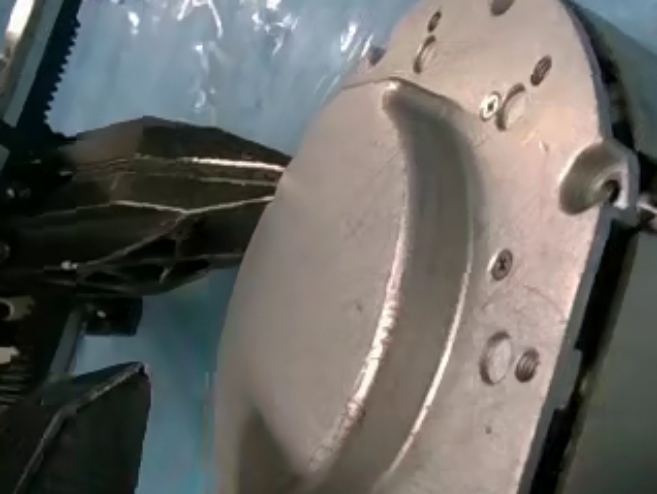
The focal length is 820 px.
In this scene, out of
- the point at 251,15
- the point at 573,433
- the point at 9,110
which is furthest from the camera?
the point at 251,15

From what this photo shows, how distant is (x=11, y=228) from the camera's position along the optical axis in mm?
158

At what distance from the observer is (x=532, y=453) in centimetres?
6.7

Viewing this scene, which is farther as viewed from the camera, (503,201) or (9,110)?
(9,110)

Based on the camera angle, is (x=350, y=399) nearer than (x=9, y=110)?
Yes

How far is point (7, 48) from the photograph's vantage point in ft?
0.57

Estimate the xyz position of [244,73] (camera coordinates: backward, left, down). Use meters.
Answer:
(-0.233, 0.023, -0.048)

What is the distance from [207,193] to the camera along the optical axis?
5.08 inches

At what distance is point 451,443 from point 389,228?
0.02m

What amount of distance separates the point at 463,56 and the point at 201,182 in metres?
0.05

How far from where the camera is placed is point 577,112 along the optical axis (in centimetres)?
7.4

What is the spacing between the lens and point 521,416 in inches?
2.69

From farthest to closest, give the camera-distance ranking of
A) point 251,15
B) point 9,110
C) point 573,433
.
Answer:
point 251,15
point 9,110
point 573,433

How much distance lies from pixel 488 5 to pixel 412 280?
1.43 inches

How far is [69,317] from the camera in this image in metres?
0.17

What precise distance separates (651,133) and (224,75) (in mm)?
182

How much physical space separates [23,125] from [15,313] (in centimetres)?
4.1

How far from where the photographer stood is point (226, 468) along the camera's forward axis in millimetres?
111

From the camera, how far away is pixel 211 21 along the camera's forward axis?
259 millimetres

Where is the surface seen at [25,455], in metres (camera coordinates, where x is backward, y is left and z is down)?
(-0.070, 0.027, 0.018)

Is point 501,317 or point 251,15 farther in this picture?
point 251,15

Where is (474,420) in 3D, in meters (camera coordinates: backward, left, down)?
(-0.074, -0.013, 0.016)

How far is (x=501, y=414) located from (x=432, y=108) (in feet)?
0.13
